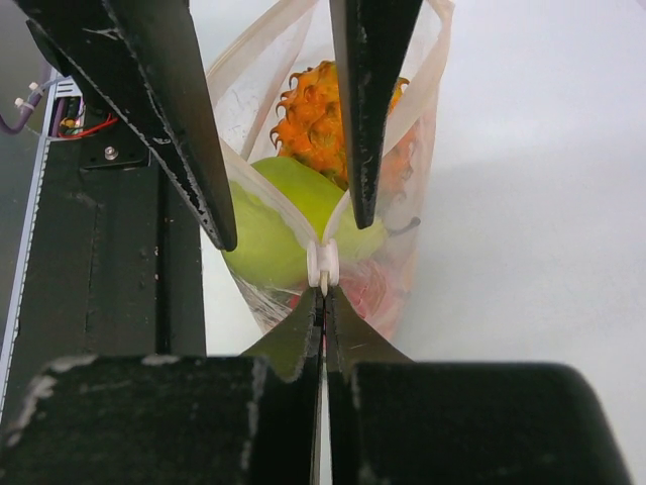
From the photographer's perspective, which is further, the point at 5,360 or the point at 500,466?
the point at 5,360

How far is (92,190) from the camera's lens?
1.348ft

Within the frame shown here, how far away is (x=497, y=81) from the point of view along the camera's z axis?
0.529 meters

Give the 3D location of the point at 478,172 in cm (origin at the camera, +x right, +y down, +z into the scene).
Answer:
(17.5, -8.4, 45.6)

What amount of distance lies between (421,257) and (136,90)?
0.346 meters

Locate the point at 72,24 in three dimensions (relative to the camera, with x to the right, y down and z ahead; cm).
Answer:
(-5.0, -4.3, 7.6)

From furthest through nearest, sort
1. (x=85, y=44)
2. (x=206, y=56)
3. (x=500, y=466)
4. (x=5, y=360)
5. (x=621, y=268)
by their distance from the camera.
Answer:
1. (x=206, y=56)
2. (x=621, y=268)
3. (x=5, y=360)
4. (x=85, y=44)
5. (x=500, y=466)

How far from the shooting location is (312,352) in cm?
8.6

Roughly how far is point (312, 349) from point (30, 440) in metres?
0.061

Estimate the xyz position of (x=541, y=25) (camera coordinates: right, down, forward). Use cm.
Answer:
(32.3, -33.1, 58.9)

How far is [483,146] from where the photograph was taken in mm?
474

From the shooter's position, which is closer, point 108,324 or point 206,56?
point 108,324

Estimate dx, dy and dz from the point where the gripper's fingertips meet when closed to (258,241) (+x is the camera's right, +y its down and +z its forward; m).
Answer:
(-0.031, -0.018, 0.037)

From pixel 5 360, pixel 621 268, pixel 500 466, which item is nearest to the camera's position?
pixel 500 466

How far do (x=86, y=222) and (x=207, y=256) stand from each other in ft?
0.420

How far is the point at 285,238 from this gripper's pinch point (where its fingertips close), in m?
0.039

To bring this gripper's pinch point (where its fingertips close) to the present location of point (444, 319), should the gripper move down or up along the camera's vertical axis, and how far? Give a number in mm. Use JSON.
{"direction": "down", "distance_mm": 54}

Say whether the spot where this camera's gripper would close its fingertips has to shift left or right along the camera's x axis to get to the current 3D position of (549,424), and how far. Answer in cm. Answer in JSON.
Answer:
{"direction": "right", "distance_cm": 1.9}

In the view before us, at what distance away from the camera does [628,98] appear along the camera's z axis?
0.526m

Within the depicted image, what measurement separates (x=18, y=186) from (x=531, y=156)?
575 millimetres

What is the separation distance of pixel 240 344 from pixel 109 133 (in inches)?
11.23

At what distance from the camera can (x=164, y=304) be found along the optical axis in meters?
0.368

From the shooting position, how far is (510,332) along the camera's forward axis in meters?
0.369

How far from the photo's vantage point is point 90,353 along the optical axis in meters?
0.336

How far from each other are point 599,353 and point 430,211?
0.207 metres

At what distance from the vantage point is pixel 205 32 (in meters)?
0.543

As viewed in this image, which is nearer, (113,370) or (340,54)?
(113,370)
